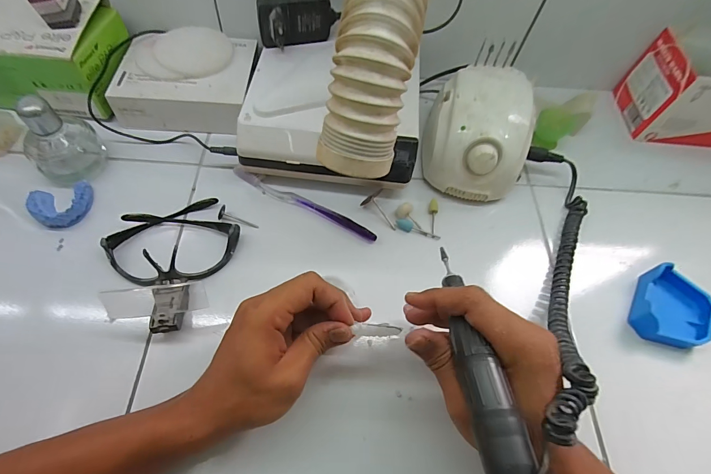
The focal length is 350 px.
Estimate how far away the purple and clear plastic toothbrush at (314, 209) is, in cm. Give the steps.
Edge pixels: (234, 171), (376, 238)
Real size across the view ≈ 17.9 cm
Apparent size = √((376 − 234)² + (238 − 171)²) = 157 px
Depth = focal length × real size ÷ apparent size = 350 × 17.9 ÷ 157 = 39.9 cm
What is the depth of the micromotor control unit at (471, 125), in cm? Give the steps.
Edge pixels: (477, 65), (478, 202)
Real size across the view ≈ 15.8 cm
Apparent size = √((478 − 477)² + (202 − 65)²) = 137 px
Depth = focal length × real size ÷ apparent size = 350 × 15.8 ÷ 137 = 40.4 cm
